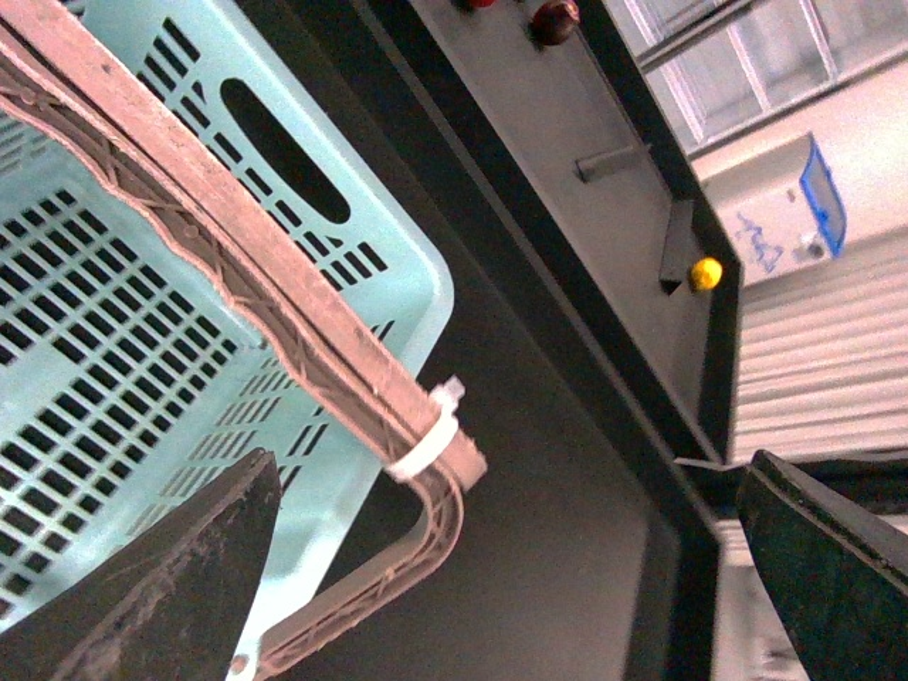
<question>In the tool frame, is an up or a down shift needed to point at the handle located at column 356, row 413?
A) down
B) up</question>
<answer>A</answer>
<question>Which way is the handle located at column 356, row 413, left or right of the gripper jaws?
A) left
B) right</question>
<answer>A</answer>
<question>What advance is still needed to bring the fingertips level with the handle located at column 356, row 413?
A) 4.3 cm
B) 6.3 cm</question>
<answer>B</answer>
